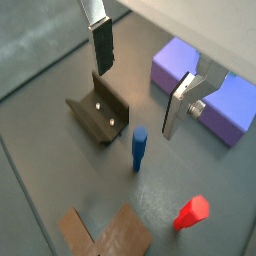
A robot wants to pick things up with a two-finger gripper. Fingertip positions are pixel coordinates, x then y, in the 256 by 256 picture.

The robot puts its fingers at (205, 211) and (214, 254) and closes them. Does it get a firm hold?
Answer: No

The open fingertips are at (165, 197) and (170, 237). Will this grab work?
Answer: No

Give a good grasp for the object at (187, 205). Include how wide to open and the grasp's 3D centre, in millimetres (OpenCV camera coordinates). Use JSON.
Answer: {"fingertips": [[182, 195], [201, 234]], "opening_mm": 44, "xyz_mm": [93, 92, 218]}

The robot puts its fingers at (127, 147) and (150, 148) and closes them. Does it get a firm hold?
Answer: Yes

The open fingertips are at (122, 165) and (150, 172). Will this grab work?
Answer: No

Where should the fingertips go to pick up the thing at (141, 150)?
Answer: [[125, 144], [151, 149]]

